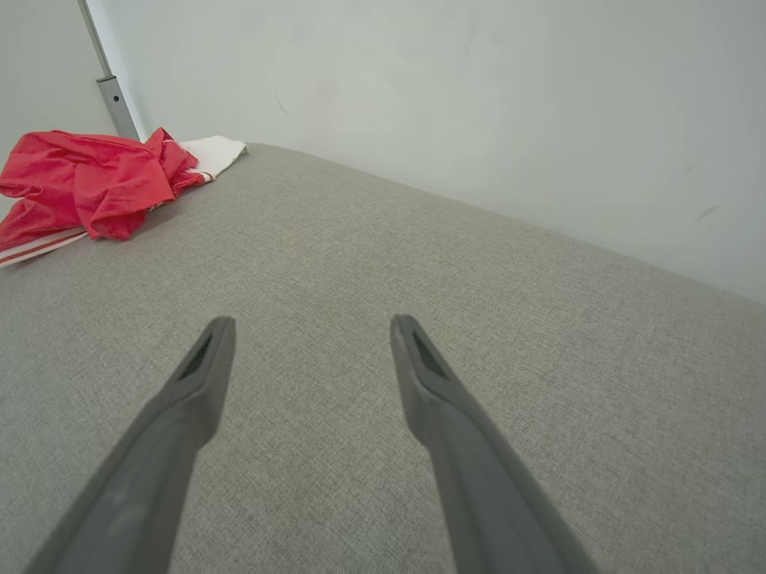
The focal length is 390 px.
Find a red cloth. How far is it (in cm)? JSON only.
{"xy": [88, 180], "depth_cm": 38.1}
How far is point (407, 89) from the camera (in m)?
0.474
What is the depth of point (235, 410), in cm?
20.8
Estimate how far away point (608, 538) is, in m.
0.150
